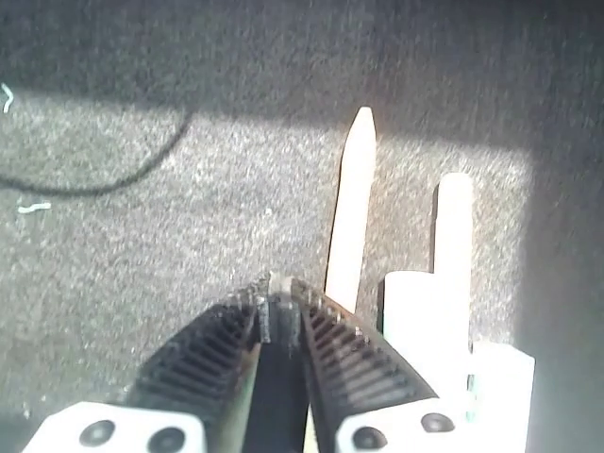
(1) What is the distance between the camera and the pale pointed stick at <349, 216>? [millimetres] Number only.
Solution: 160
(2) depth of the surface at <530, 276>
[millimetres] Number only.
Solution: 169
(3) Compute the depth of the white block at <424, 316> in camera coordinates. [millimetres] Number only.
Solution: 164
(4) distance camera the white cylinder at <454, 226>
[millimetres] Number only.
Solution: 166
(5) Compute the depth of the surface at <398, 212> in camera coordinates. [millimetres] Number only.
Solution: 164
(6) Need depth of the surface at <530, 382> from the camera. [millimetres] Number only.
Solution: 167
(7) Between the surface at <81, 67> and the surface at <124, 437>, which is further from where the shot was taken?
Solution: surface at <81, 67>
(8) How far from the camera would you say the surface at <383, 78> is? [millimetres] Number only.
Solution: 164
